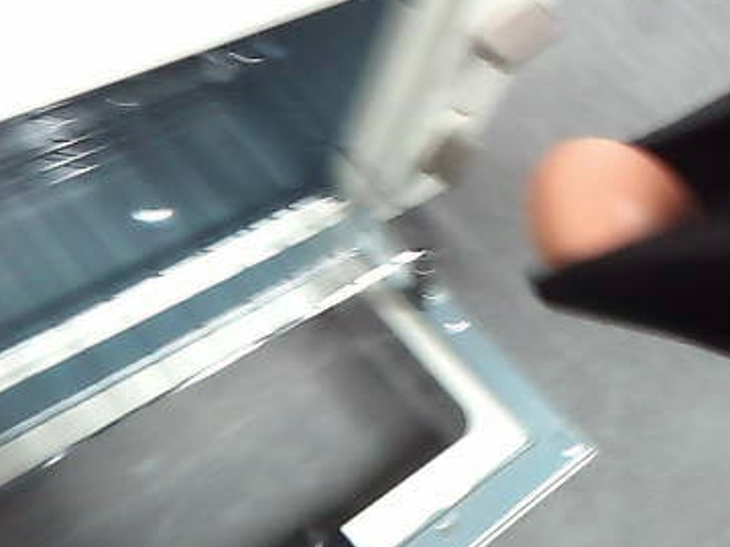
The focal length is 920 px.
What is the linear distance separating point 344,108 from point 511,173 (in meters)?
0.195

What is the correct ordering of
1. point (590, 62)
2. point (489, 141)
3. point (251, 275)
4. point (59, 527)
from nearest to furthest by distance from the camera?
point (59, 527) → point (251, 275) → point (489, 141) → point (590, 62)

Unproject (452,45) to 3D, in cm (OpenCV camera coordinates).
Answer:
(3.6, -9.3, 38.9)

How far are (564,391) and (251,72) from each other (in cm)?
23.5

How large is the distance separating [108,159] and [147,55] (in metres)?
0.211

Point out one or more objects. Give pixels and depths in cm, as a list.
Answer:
- open door (470, 493): 39.6 cm
- egg (606, 200): 24.8 cm

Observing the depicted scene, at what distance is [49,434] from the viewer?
0.387 meters

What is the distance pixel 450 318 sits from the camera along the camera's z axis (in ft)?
1.628

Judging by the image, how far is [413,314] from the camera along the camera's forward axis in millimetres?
493

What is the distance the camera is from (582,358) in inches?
20.12

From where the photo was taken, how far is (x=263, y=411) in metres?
0.434

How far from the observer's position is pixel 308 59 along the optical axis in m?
0.430

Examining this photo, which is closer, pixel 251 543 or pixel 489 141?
pixel 251 543

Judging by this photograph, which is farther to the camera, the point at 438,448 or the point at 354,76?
the point at 438,448

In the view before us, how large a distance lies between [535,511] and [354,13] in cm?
24.6

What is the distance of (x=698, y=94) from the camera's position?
0.679 meters

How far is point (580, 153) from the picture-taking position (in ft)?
0.847

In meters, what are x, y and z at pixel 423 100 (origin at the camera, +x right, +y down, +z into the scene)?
(0.026, -0.076, 0.413)
